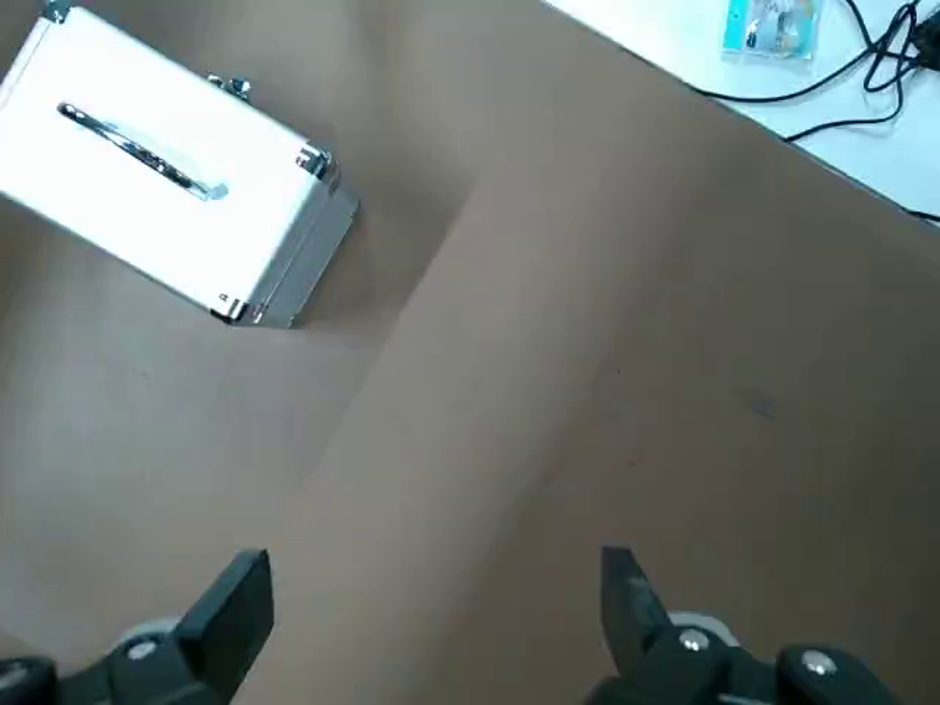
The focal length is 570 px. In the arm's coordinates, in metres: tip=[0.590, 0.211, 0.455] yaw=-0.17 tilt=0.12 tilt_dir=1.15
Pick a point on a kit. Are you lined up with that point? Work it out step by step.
Kit: at (176, 163)
Going straight down, the gripper lands at: (453, 404)
Offset right in the picture ≈ -0.210 m
Offset up in the picture ≈ 0.200 m
Picture right, in the arm's axes = (cos(yaw), sin(yaw)) = (cos(-0.17), sin(-0.17)) = (0.986, -0.169)
Picture up, in the arm's axes = (-sin(yaw), cos(yaw)) = (0.169, 0.986)
Move = offset right · picture right + offset up · picture up = -0.210 · (0.986, -0.169) + 0.200 · (0.169, 0.986) = (-0.173, 0.233) m
New position = tip + move = (0.590, 0.211) + (-0.173, 0.233) = (0.417, 0.444) m
Length of the move = √((-0.173)² + 0.233²) = 0.290 m
Lined up (within 0.02 m)? 0.290 ≥ 0.02, so no
